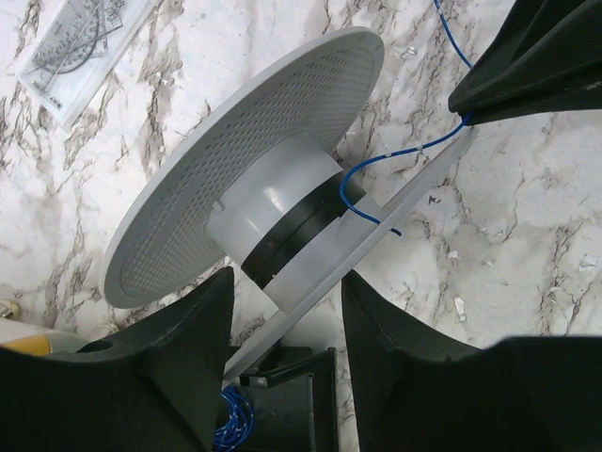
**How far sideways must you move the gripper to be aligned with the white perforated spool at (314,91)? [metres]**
Right: 0.011 m

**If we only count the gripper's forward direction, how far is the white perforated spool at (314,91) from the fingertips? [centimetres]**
6.7 cm

